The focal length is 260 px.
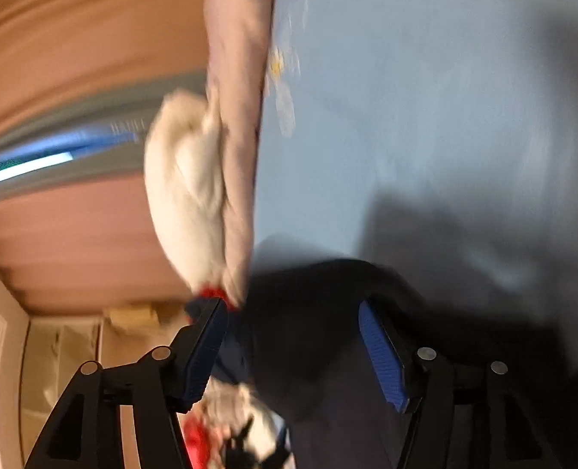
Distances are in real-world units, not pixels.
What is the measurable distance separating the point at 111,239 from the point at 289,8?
48.41 inches

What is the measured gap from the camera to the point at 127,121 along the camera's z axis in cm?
85.5

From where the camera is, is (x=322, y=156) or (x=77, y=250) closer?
(x=322, y=156)

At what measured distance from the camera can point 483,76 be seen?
7.4 centimetres

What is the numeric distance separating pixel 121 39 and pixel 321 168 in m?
1.055

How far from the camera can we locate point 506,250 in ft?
0.269

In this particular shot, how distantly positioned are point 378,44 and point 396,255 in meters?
0.136

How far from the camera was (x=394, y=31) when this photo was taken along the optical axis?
4.50 inches

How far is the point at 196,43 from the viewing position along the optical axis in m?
0.784

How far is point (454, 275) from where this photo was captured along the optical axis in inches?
4.35

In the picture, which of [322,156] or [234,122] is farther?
[234,122]

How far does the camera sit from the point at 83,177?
872 mm

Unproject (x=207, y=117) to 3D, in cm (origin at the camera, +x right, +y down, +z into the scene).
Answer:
(-14.6, -20.7, 42.3)

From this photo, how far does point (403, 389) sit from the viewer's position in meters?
0.061

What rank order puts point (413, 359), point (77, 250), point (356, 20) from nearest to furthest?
1. point (413, 359)
2. point (356, 20)
3. point (77, 250)

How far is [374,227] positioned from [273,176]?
0.797 ft

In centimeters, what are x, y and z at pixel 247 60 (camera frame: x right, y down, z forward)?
(-6.7, -27.1, 34.9)

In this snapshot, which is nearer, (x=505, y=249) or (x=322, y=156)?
(x=505, y=249)

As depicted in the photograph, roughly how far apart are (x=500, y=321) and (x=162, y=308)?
1662mm

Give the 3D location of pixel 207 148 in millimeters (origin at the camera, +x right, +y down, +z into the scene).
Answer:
(-148, -154, 447)

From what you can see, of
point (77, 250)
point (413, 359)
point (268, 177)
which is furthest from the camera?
point (77, 250)

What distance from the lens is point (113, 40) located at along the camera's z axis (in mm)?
648

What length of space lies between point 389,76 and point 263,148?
322 millimetres
